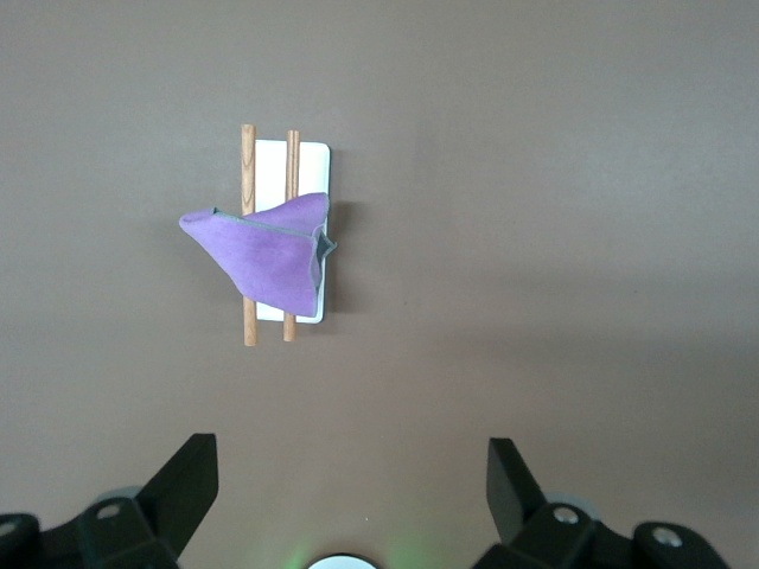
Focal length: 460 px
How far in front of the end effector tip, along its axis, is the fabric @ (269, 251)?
~340 millimetres
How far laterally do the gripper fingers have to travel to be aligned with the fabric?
left 113 millimetres
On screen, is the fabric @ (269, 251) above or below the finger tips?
above
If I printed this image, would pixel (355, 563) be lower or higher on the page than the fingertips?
lower
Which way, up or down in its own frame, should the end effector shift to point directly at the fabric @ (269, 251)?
up
